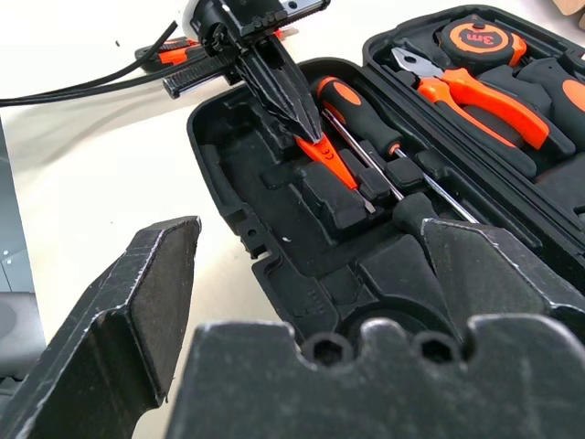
**Question:** Output the position of the tape measure relative to the camera: x, y, z in cm, axes x right, y forward, z up.
**Answer:** (14.7, 28.2, 13.7)

**Question:** I need the 3D location of the handle in the camera's coordinate frame (x right, y forward, z up). What is it in cm?
**Answer:** (4.2, 25.5, 8.0)

